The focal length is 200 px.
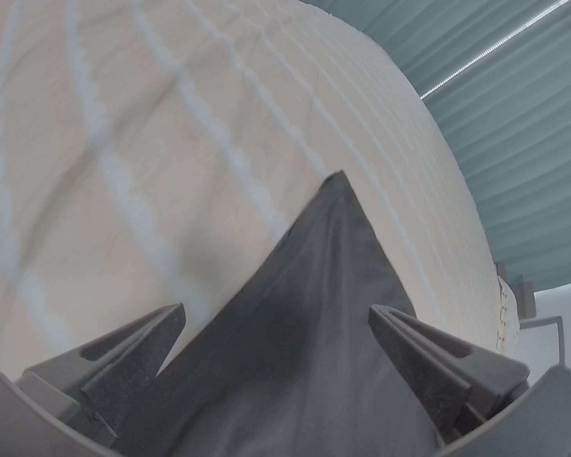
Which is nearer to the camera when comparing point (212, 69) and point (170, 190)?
point (170, 190)

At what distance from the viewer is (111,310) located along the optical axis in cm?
8.0

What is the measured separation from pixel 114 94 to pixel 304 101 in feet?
0.62

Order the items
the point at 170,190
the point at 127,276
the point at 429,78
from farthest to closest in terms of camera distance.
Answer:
the point at 429,78 → the point at 170,190 → the point at 127,276

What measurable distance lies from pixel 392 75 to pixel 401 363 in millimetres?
886

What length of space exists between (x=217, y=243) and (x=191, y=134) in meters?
0.08

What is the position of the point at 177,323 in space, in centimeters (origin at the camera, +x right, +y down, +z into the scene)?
(-5.1, 4.7, 8.7)

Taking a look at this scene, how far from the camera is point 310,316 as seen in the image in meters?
0.14

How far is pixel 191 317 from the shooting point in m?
0.10

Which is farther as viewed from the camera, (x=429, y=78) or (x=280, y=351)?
(x=429, y=78)

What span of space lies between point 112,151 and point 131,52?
107mm

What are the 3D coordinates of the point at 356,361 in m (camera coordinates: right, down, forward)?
(0.059, 0.112, 0.151)

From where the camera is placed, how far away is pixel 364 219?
0.644 ft

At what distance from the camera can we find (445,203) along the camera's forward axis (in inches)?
16.75

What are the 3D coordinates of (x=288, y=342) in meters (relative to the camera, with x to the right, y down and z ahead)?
(0.002, 0.075, 0.125)

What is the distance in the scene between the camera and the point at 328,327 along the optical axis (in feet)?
0.47

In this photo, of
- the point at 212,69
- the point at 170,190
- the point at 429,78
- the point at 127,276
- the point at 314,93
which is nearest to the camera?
the point at 127,276

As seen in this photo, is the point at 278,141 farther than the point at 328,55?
No

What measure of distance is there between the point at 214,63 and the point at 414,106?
30.12 inches

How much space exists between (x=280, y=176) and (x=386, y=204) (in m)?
0.16

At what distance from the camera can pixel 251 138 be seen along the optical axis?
152mm

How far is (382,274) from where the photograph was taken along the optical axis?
193 millimetres

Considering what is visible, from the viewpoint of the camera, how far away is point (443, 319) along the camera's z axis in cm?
27.6
